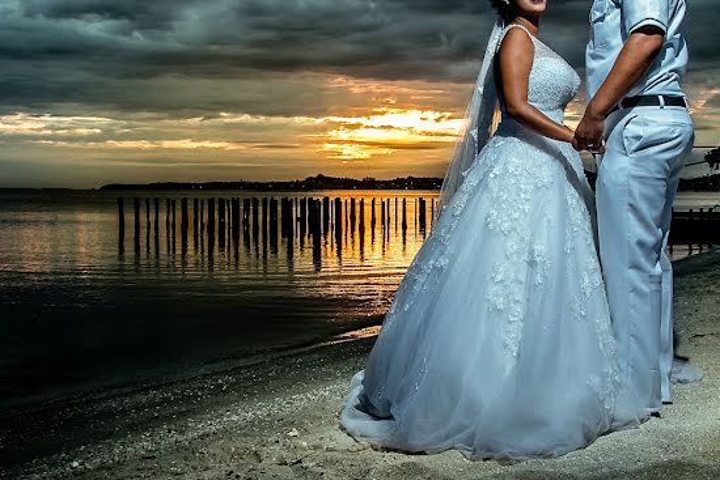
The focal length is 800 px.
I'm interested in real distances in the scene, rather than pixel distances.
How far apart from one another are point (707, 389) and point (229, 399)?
365cm

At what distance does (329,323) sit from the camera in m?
13.6

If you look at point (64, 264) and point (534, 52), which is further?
point (64, 264)

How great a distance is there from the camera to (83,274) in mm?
23386

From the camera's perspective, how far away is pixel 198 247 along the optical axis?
3424cm

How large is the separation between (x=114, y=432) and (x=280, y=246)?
29.8m

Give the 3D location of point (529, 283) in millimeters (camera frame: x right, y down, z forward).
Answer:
(814, 206, 3823)

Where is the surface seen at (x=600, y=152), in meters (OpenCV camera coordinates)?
(1.22, -0.45, 4.02)

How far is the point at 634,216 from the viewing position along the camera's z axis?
12.7ft

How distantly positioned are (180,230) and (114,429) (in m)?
42.4

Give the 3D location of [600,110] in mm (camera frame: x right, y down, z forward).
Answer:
(1152, -621, 3775)

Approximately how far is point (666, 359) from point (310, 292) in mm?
14313

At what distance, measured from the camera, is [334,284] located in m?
19.8

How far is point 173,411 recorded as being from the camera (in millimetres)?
6365

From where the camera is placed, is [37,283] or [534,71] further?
[37,283]

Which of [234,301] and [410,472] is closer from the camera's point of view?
[410,472]

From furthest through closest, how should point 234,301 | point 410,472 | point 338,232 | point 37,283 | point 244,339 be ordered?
point 338,232, point 37,283, point 234,301, point 244,339, point 410,472

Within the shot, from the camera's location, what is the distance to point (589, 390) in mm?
3695

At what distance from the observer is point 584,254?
3942 millimetres

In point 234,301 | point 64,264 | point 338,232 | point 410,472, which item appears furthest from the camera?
point 338,232

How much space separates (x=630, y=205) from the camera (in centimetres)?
385

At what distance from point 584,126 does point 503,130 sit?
1.59 ft

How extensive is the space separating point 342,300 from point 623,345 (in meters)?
12.9
